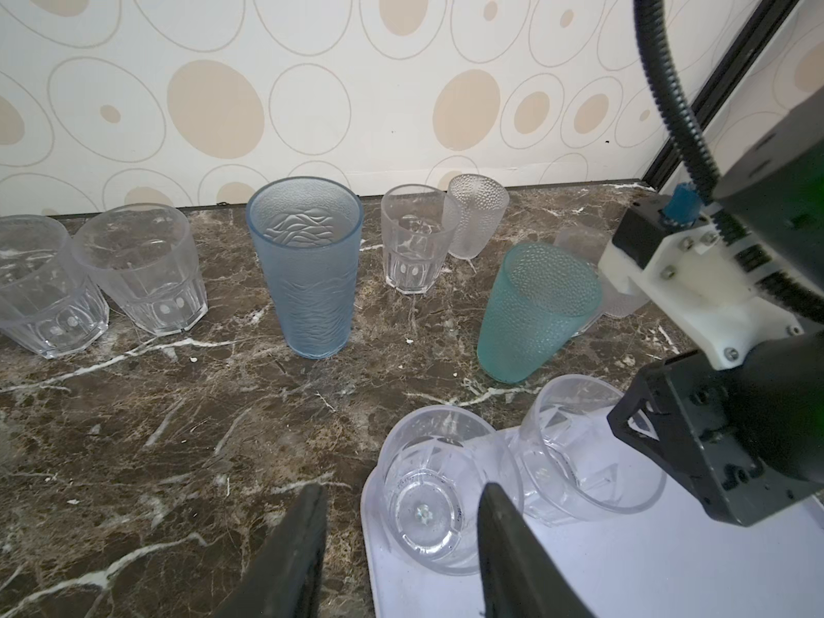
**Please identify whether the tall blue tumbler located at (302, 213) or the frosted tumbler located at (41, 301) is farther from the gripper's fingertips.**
The frosted tumbler

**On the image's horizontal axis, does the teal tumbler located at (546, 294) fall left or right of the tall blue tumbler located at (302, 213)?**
Right

